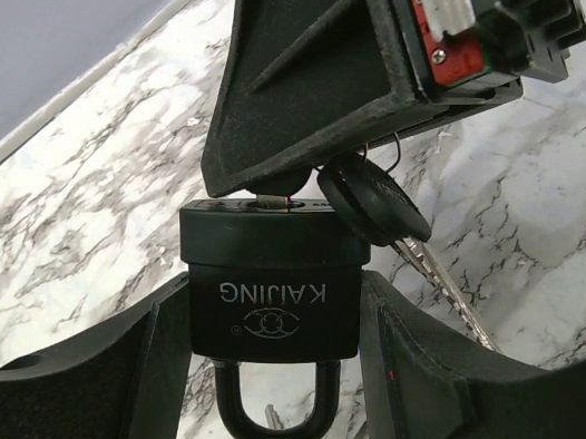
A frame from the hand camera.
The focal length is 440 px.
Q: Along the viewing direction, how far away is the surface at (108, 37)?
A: The surface at (108, 37) sits about 18.0 in away.
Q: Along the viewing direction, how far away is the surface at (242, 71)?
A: The surface at (242, 71) sits about 4.8 in away.
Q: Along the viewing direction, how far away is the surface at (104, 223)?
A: The surface at (104, 223) sits about 13.2 in away.
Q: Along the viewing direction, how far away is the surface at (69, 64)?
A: The surface at (69, 64) sits about 17.9 in away.
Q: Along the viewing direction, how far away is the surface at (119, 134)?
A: The surface at (119, 134) sits about 14.9 in away.
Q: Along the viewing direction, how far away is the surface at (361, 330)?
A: The surface at (361, 330) sits about 5.2 in away.
